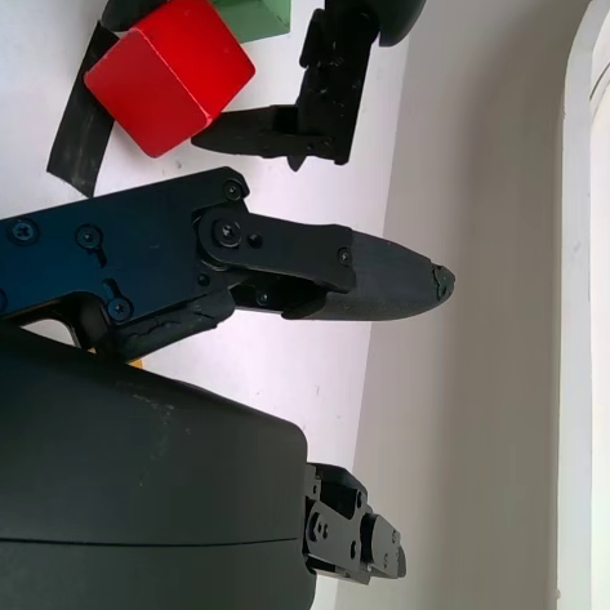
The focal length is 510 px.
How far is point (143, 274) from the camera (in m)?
0.083
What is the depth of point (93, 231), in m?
0.079
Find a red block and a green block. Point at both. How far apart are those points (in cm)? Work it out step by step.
Red block: at (168, 78), depth ~ 21.4 cm
Green block: at (257, 16), depth ~ 29.3 cm
Difference across the image ~ 8.0 cm
Depth difference = 29.3 - 21.4 = 7.9 cm
Total distance = sqrt(difference across the image**2 + depth difference**2) = sqrt(8.0**2 + 7.9**2) = 11.2 cm
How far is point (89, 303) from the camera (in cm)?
8.0
